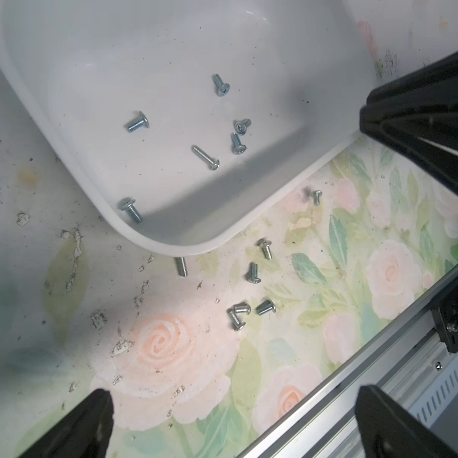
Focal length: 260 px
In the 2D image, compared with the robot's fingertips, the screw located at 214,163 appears higher.
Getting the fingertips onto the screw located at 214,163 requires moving 1.9 cm to the left, 4.6 cm up and 15.9 cm forward.
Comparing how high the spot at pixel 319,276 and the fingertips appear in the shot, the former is higher.
